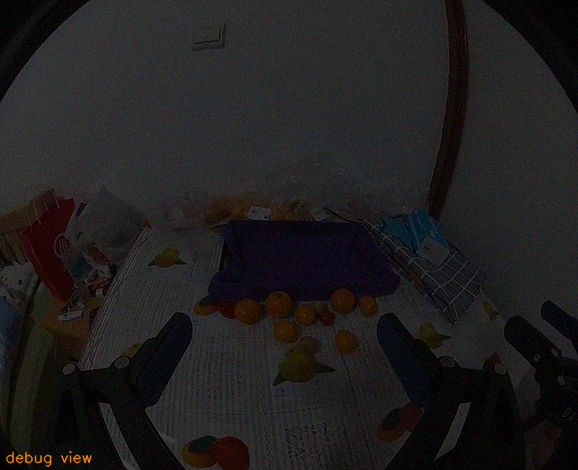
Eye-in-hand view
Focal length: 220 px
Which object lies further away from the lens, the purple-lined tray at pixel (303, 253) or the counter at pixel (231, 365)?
I'd go with the purple-lined tray.
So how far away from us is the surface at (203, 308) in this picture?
Close to 0.345 meters.
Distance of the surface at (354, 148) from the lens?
The surface at (354, 148) sits about 0.596 meters away.
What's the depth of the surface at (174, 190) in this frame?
Roughly 0.405 meters.
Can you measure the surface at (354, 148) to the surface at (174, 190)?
Estimated: 0.511 meters.
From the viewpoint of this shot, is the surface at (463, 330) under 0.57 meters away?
Yes.
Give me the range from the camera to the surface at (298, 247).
About 0.494 meters.
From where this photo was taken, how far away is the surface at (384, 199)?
It's 0.650 meters away.
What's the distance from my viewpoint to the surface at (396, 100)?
I'd say 0.506 meters.
